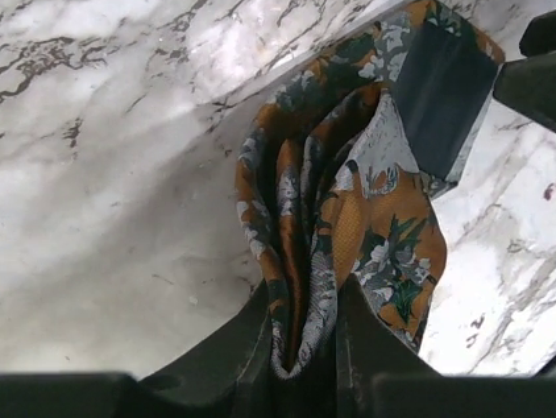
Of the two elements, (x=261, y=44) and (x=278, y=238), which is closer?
(x=278, y=238)

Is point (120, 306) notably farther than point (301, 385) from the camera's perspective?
Yes

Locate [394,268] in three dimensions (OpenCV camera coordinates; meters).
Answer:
(0.037, 0.019, 0.159)

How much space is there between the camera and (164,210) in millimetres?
162

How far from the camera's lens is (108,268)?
6.34 inches

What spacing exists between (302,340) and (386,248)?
0.061 m

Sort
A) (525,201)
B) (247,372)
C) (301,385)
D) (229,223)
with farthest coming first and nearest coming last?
(525,201) > (229,223) > (301,385) > (247,372)

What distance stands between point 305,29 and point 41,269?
10.4 centimetres

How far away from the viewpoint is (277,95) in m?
0.158

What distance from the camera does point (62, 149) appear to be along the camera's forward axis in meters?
0.143

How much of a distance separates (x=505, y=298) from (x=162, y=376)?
0.244m

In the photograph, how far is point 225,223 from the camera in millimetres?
174

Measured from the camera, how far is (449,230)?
23.0cm

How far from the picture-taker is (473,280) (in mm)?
253

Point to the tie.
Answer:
(360, 206)

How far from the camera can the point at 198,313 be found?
182 mm

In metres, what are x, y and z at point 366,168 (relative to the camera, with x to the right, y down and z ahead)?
(0.025, -0.012, 0.145)

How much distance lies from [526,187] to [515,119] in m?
0.041
